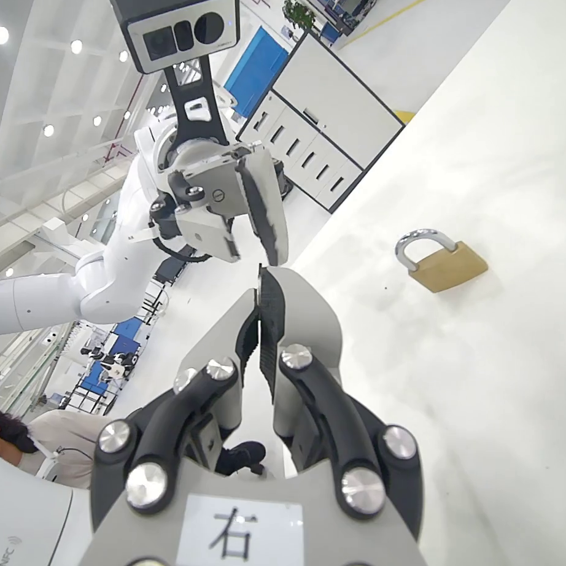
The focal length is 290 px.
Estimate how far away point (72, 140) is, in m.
4.83
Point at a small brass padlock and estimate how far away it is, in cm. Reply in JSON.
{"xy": [441, 259], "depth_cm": 20.7}
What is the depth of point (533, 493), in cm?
12.0
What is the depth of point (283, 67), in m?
1.58
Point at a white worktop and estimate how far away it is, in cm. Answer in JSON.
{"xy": [523, 408], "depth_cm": 14.2}
